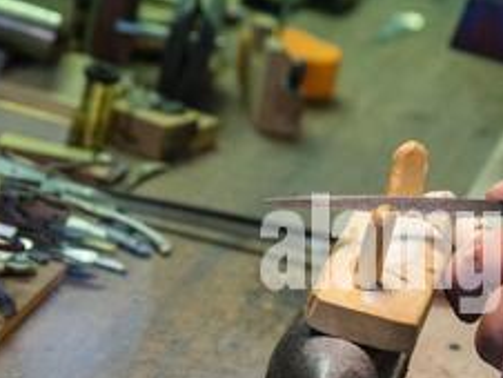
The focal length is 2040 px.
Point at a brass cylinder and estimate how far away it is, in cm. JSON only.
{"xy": [96, 105], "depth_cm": 140.2}
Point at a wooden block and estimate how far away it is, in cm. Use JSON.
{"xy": [397, 272], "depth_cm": 102.2}
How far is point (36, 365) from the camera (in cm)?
113.9
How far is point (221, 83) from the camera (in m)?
1.62
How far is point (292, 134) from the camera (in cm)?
153.6
